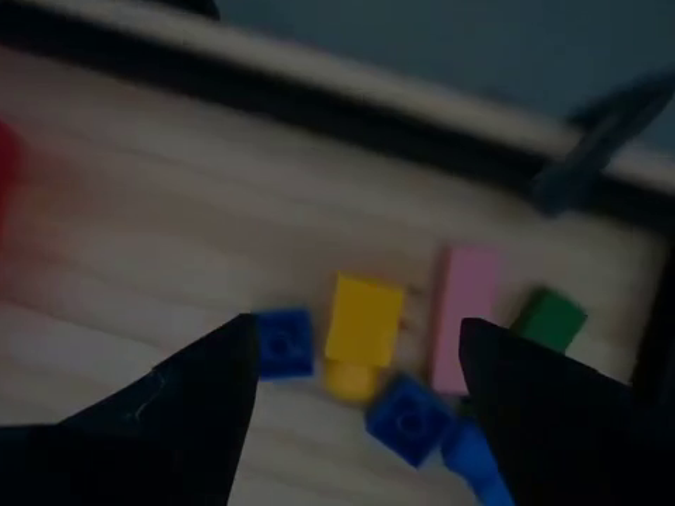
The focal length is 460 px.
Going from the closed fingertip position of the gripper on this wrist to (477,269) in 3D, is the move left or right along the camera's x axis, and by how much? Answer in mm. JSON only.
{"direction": "right", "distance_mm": 63}

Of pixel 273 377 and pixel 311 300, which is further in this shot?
pixel 311 300

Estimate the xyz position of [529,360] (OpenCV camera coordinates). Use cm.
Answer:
(3.4, 1.9, 8.1)

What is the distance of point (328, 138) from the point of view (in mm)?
236

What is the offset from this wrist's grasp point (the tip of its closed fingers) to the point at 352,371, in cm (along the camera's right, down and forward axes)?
(0.0, 3.5, 10.0)

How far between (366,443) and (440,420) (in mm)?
44

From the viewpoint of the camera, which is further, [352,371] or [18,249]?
[18,249]

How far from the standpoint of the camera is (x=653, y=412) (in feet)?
0.206

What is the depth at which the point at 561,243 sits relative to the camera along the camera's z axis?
23.9 centimetres

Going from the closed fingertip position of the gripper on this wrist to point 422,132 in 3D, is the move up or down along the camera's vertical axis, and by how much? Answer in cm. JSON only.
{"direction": "up", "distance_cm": 7.8}

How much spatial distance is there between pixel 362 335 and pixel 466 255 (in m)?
0.069

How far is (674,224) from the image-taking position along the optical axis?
227mm

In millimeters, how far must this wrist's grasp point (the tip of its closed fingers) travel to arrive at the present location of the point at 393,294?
101

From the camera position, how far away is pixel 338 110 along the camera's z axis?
22.3 centimetres

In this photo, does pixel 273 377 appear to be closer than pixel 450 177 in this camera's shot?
Yes

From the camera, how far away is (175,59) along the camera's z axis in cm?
21.7

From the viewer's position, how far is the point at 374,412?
0.748 feet

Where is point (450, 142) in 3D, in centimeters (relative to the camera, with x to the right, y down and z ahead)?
(5.5, -5.4, 22.5)

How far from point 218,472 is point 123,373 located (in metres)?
0.186

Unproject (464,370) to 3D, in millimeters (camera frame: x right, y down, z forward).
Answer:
(29, 27, 106)

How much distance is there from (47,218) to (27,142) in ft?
0.136

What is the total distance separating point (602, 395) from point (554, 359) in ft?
0.046

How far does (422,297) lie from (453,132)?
0.084 meters

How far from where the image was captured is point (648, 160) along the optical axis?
0.221 meters

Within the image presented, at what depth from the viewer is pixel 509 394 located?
85mm
